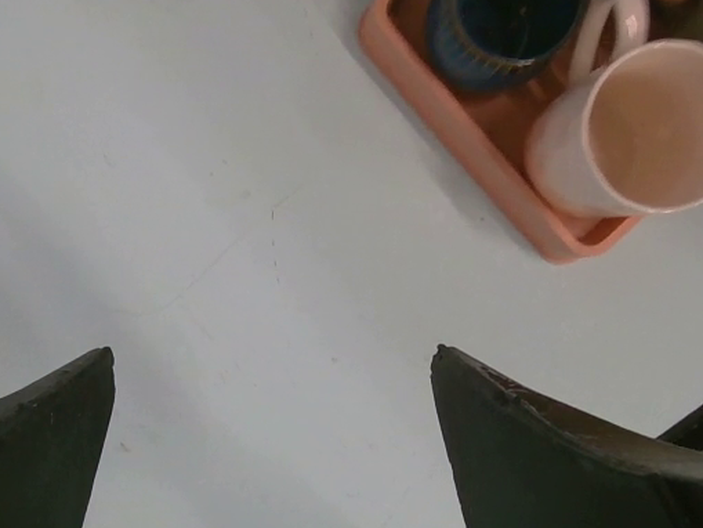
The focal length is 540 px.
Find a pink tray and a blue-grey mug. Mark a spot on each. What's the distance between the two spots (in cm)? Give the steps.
Pink tray: at (482, 129), depth: about 36.5 cm
Blue-grey mug: at (500, 14), depth: about 34.6 cm
Offset in the image plane: about 6.9 cm
Depth offset = 36.5 - 34.6 = 1.9 cm
Straight-line distance = sqrt(offset in the image plane^2 + depth offset^2) = sqrt(6.9^2 + 1.9^2) = 7.2 cm
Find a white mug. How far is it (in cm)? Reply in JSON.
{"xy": [623, 145], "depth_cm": 35.2}
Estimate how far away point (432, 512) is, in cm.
40.5
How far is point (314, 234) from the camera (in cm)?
38.9
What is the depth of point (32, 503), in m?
0.100
